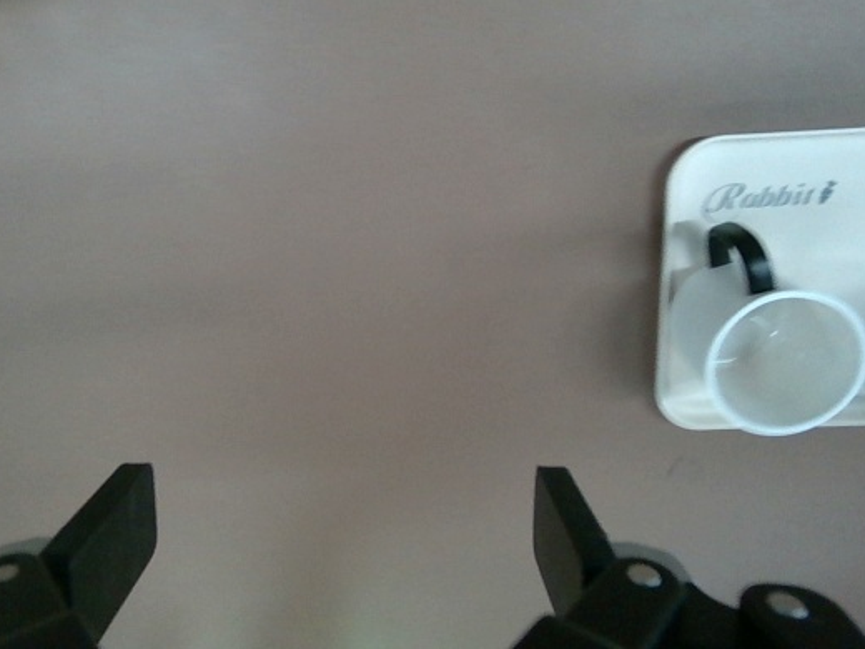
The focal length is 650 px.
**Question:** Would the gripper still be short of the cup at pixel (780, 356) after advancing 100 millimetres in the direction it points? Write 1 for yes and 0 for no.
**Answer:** 1

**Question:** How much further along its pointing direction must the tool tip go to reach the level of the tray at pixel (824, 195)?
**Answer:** 28.8 centimetres in the pointing direction.

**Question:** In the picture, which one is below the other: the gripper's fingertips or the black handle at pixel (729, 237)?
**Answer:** In the picture, the gripper's fingertips are below the black handle at pixel (729, 237).

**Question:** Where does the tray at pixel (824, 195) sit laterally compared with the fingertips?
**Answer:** About 31.5 centimetres to the right.

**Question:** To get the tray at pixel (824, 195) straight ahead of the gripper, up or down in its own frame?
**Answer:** Shift up.

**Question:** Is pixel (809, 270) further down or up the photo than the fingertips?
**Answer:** Pixel (809, 270) is further up in the photo.

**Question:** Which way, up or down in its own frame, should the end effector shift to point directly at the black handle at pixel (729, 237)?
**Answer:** You'd move up.

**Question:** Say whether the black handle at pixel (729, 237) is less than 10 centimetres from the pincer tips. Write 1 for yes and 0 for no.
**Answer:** 0

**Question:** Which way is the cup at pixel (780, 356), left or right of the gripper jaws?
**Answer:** Going by the photo, right.

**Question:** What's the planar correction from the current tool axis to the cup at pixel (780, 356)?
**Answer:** The gripper should go 29.0 centimetres to the right and 3.4 centimetres down.

